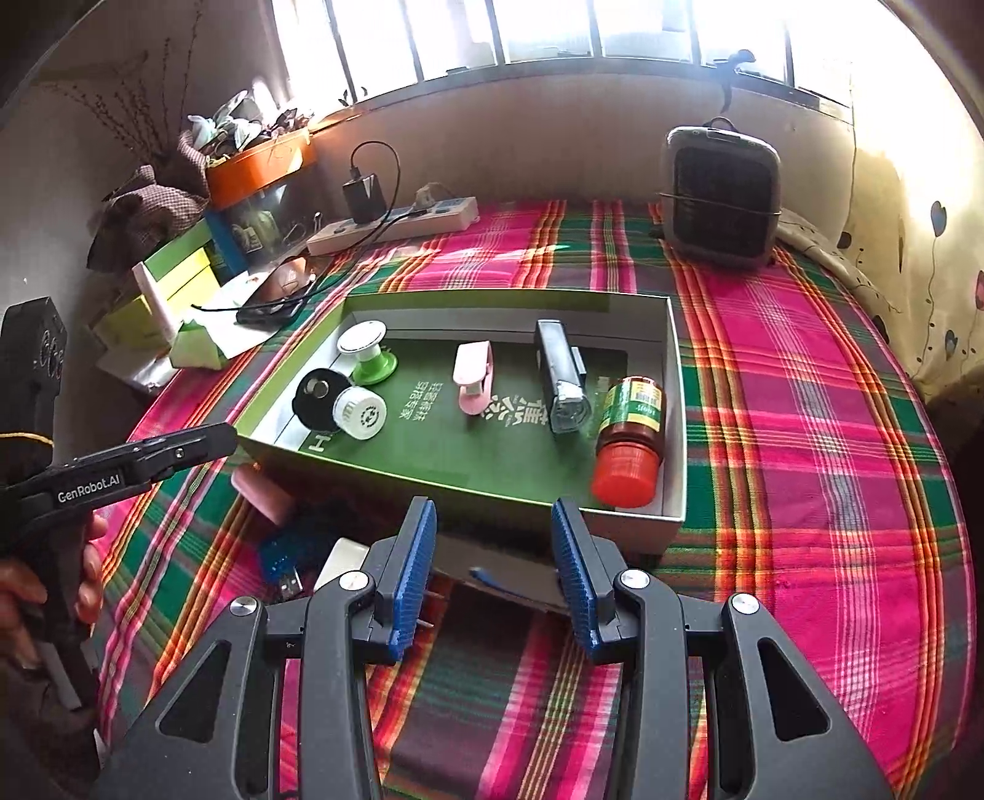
Query: Measuring distance in pixels from the image's bottom edge, which of the white charger block at [452, 215] or the pink clip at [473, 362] is closer?
[1] the white charger block
[2] the pink clip
Result: [2]
Query: Discarding the one that sits lower in the picture, which of the white charger block at [452, 215] or the pink clip is kept?
[1] the pink clip
[2] the white charger block
Result: [2]
Query: To make the pink clip as far from the camera as the white charger block at [452, 215], which way would the pink clip need to move, toward the camera or away from the camera?
[1] toward the camera
[2] away from the camera
Result: [2]
